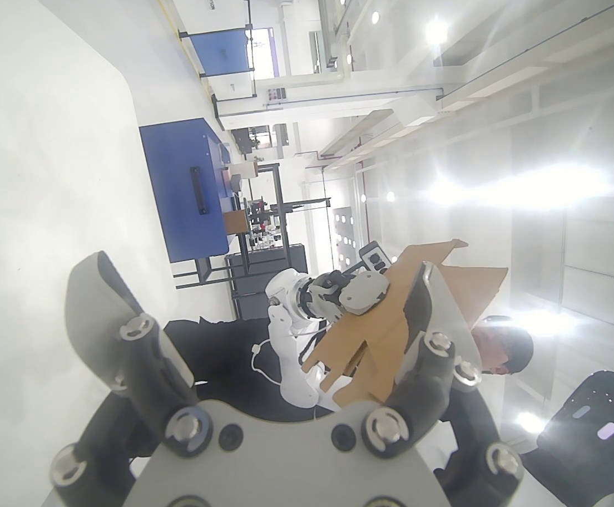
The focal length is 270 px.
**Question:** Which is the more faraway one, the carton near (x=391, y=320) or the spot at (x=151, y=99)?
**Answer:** the spot at (x=151, y=99)

